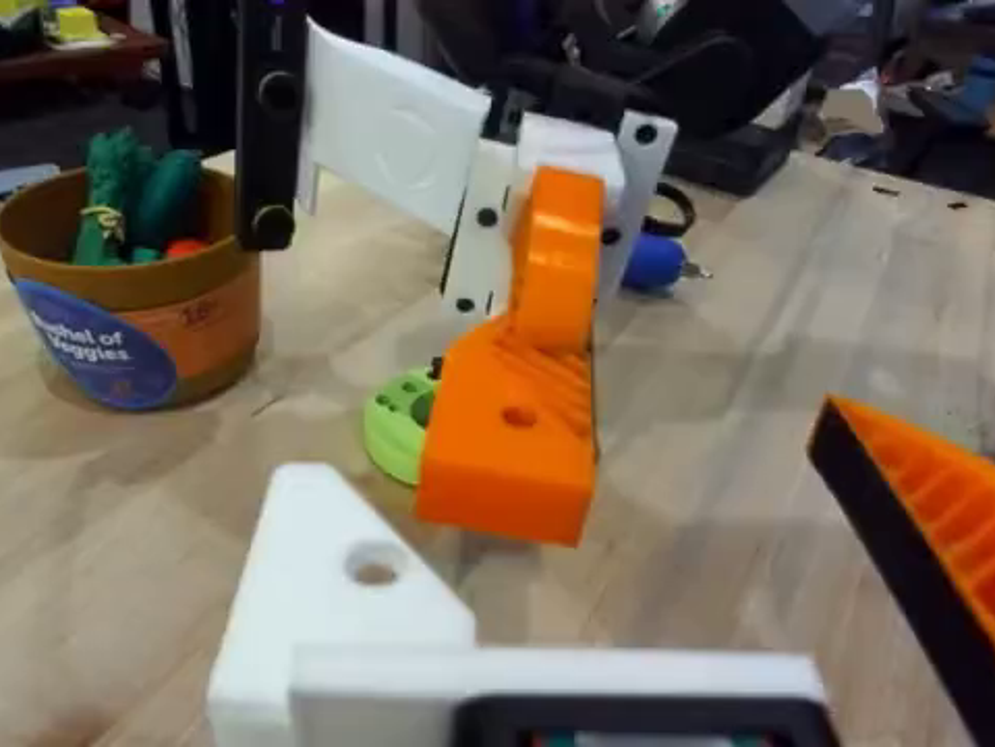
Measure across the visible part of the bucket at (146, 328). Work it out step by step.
Actual size ≈ 11.3 cm
Edges: (29, 320), (240, 250)
Size in pixels = √((240 − 29)² + (320 − 250)²) = 222 px
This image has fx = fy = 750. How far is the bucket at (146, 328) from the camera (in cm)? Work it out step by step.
Depth = focal length × actual size / size in pixels = 750 × 11.3 / 222 = 38.2 cm
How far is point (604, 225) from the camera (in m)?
0.230
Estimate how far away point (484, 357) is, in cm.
19.2
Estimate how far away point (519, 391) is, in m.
0.183
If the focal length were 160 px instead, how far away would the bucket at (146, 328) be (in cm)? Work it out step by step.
Depth = focal length × actual size / size in pixels = 160 × 11.3 / 222 = 8.1 cm
